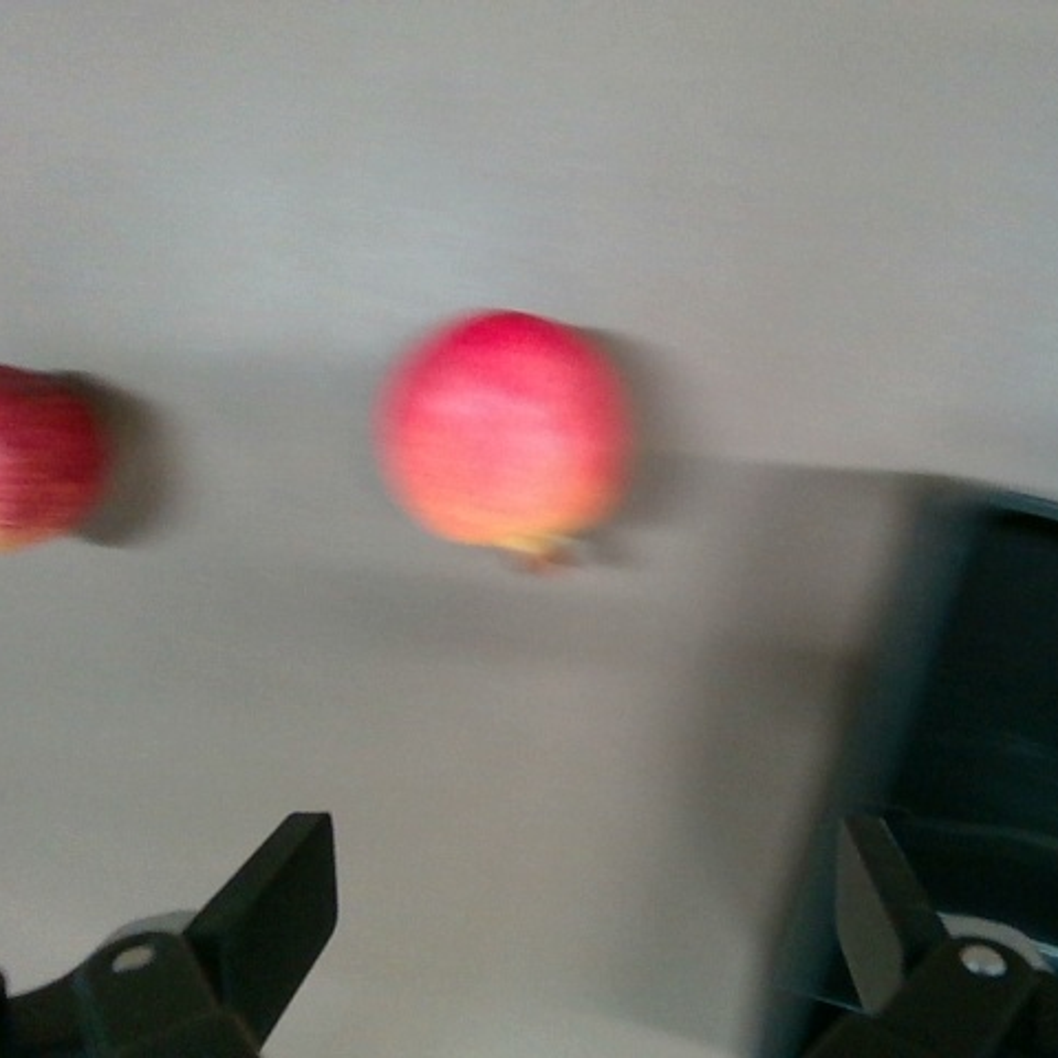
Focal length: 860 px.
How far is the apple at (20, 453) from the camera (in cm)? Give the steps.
Physical size ≈ 6.6 cm
Opposite edges: (20, 369), (20, 545)
Size in pixels = 545 − 369 = 176 px
Depth = focal length × physical size / size in pixels = 860 × 6.6 / 176 = 32.2 cm
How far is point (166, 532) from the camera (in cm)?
35.7
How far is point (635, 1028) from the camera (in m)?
0.372
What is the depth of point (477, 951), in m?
0.377
